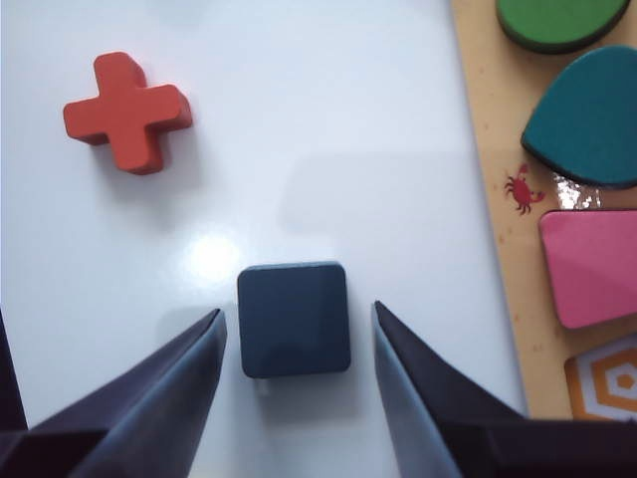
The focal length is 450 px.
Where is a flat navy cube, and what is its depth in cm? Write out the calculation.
Position in the image: (295, 319)
Opposite edges: (290, 264), (297, 374)
Span in the image = √((297 − 290)² + (374 − 264)²) = 110 px
Real span ≈ 3.5 cm
Depth = focal length × real span ÷ span in the image = 450 × 3.5 ÷ 110 = 14.3 cm
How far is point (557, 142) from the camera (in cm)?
13.4
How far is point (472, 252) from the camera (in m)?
0.15
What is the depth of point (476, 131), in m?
0.15
